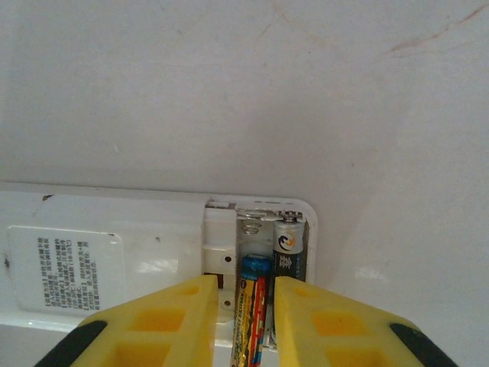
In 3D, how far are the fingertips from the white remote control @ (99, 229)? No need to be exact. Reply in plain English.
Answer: The distance separating the white remote control @ (99, 229) from the fingertips is 5 cm.
